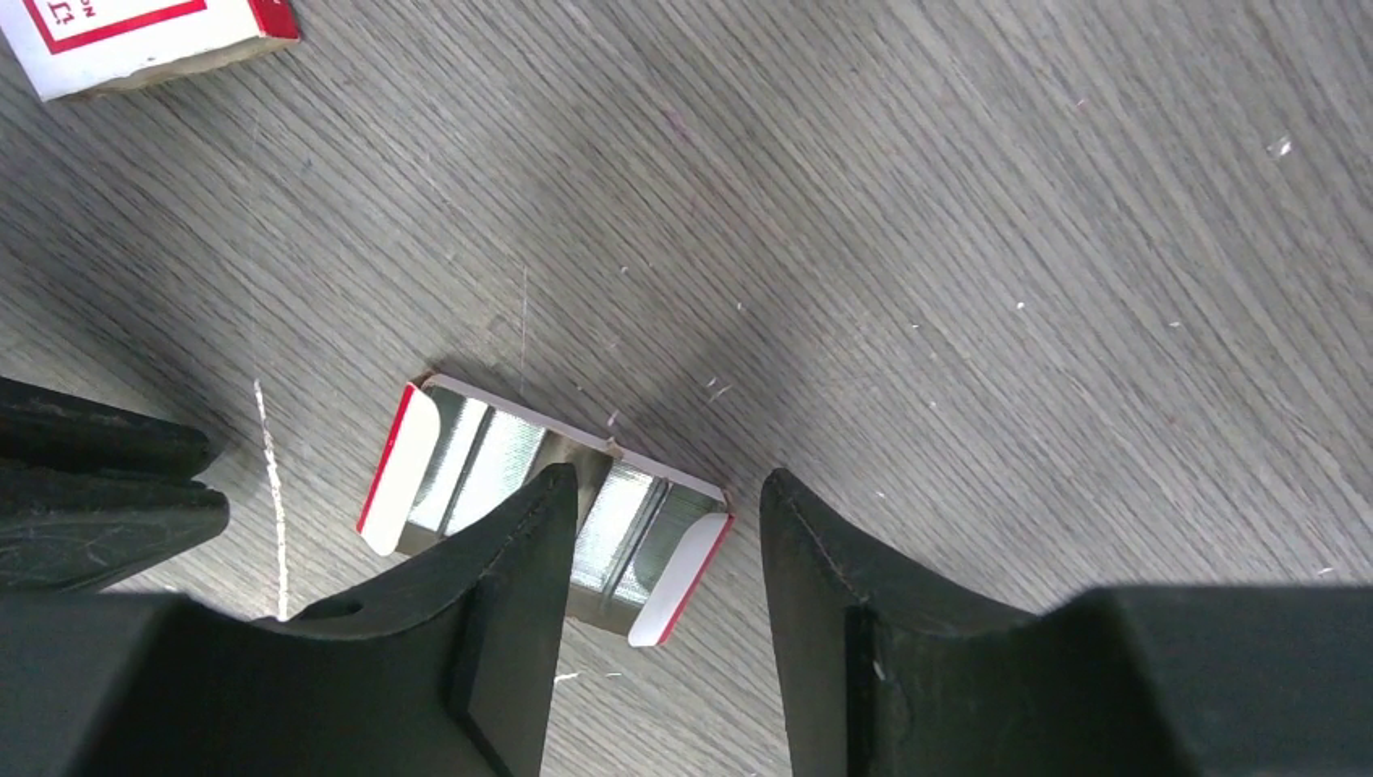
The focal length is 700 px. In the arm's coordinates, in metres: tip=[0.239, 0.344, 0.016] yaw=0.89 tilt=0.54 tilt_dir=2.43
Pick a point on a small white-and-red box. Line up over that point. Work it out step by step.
Small white-and-red box: pixel (93, 44)
Where the gripper would land: (663, 481)
Gap right in the picture ≈ -0.088 m
Gap up in the picture ≈ 0.083 m
Picture right, in the arm's axes = (cos(yaw), sin(yaw)) = (cos(0.89), sin(0.89)) = (0.629, 0.777)
Picture up, in the arm's axes = (-sin(yaw), cos(yaw)) = (-0.777, 0.629)
Move = gap right × picture right + gap up × picture up = -0.088 × (0.629, 0.777) + 0.083 × (-0.777, 0.629) = (-0.120, -0.016) m
Target = tip + move = (0.239, 0.344) + (-0.120, -0.016) = (0.119, 0.328) m
Distance to move = √((-0.120)² + (-0.016)²) = 0.121 m
Already lined up (within 0.02 m)? 0.121 ≥ 0.02, so no
